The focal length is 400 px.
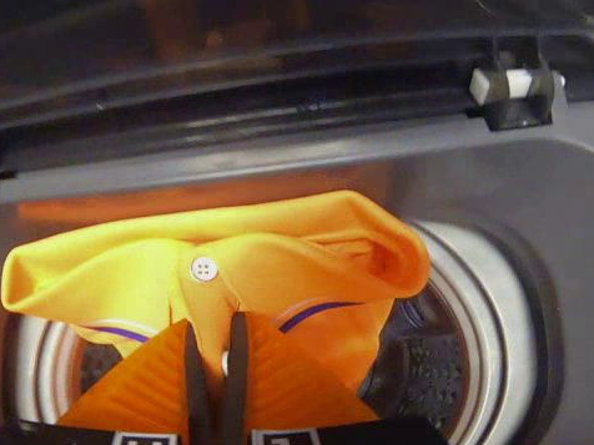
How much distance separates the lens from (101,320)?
141 millimetres

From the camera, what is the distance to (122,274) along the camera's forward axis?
0.138 metres

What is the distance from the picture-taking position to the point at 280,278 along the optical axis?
14.2 cm

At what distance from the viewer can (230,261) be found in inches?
5.43

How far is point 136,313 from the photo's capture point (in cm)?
14.2

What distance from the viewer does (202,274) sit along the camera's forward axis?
0.137 meters

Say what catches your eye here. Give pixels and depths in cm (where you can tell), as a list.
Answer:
- orange garment (281, 254)
- drum (481, 348)
- small white button (204, 269): 13.7 cm
